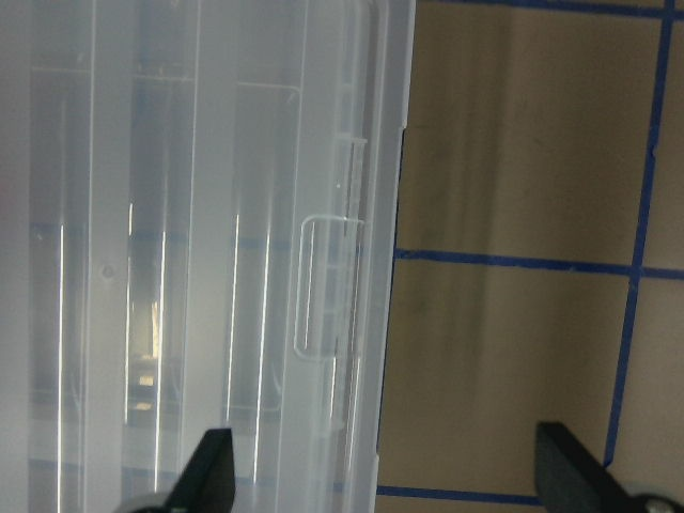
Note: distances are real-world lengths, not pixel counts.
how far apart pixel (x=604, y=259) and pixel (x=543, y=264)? about 6 cm
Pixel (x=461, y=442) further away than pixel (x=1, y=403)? yes
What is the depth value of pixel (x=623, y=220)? about 47 cm
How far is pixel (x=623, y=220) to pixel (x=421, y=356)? about 23 cm
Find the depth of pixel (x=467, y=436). about 49 cm
